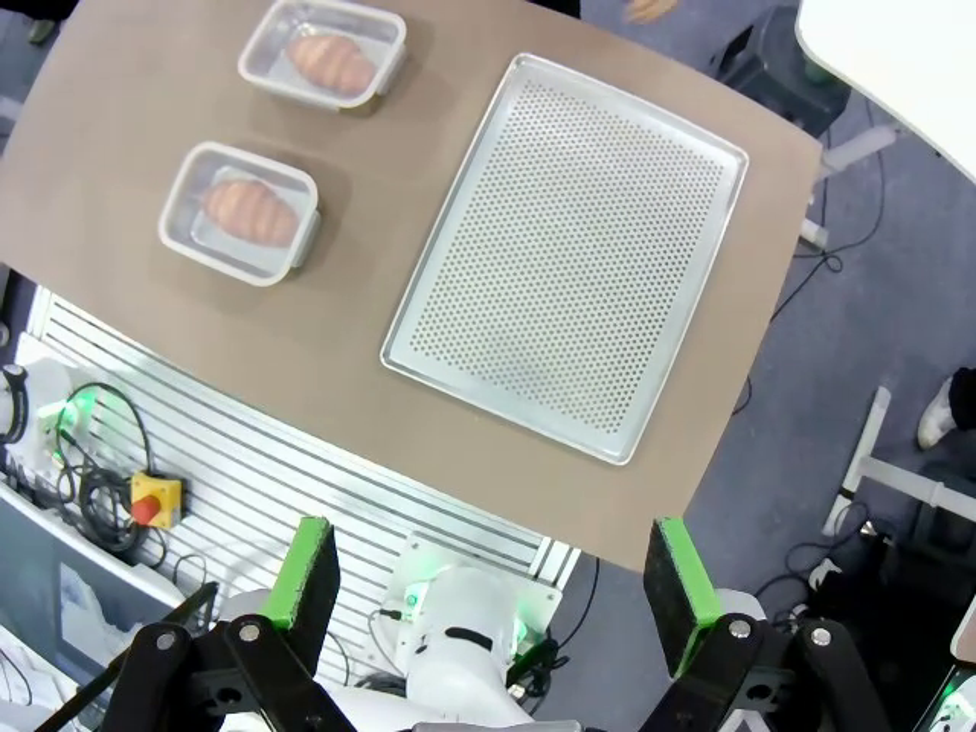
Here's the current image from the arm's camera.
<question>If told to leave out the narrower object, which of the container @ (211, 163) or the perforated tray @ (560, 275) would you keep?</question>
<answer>the perforated tray</answer>
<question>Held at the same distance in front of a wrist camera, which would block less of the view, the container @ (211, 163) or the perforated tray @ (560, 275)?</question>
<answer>the container</answer>
